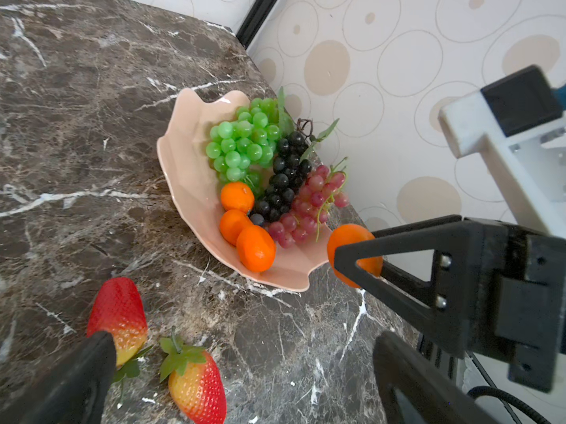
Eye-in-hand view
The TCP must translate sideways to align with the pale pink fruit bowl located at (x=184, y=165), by 6 centimeters left.
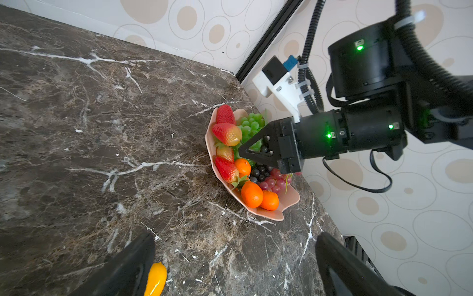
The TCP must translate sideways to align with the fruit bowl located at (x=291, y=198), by 13 centimeters right.
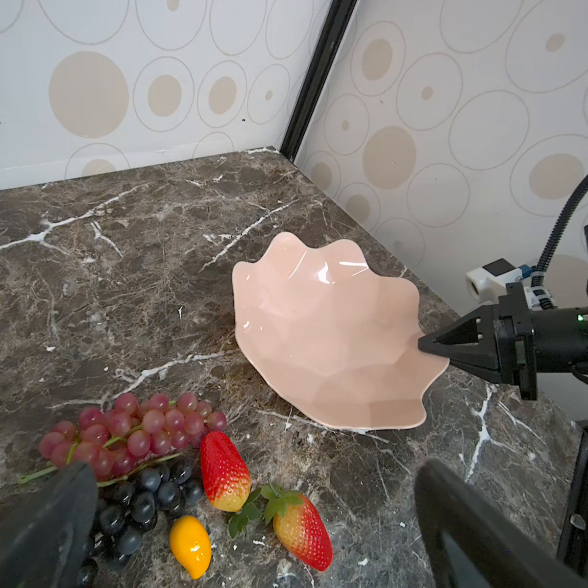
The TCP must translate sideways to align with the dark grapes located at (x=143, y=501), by 8 centimeters left.
